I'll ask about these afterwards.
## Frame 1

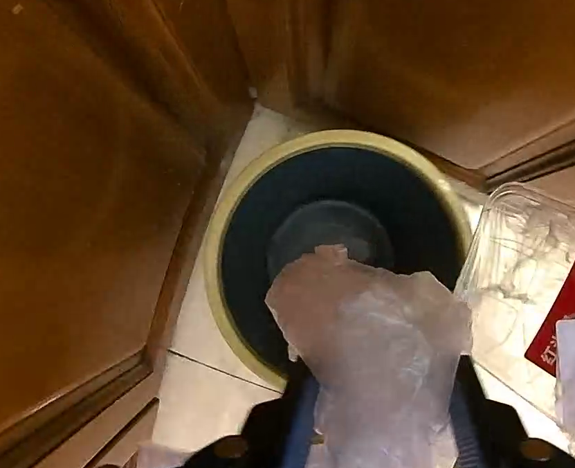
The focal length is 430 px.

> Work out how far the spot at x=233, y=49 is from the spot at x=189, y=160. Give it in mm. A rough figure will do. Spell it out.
one hundred seventeen millimetres
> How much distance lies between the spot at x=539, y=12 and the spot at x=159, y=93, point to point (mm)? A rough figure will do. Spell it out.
two hundred fifty-one millimetres
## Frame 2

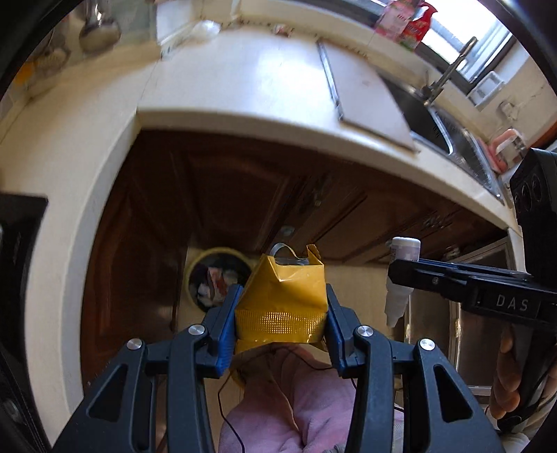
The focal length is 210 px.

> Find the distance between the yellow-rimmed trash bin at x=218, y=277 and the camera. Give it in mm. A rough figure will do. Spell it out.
seven hundred ninety-seven millimetres
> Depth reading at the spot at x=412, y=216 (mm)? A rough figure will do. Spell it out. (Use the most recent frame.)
four hundred eighty-eight millimetres
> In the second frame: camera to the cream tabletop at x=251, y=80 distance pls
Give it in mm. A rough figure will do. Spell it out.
two hundred eighty-two millimetres
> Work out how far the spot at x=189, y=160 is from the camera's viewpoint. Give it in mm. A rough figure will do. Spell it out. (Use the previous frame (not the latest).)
four hundred twenty-three millimetres
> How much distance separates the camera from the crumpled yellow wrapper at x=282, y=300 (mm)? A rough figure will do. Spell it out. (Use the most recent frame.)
ninety-one millimetres
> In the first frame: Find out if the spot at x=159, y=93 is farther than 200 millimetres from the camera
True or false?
true
